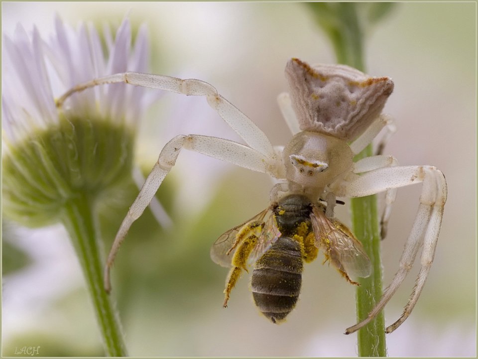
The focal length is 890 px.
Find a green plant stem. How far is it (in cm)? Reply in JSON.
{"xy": [363, 206], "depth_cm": 5.6}
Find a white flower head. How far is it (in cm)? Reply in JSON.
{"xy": [67, 71], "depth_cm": 6.4}
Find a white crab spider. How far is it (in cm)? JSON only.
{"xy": [307, 154], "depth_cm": 5.9}
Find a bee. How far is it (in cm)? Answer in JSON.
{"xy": [287, 252], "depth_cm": 5.2}
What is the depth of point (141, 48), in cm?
6.5
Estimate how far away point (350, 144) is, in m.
0.06
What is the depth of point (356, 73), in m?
0.06
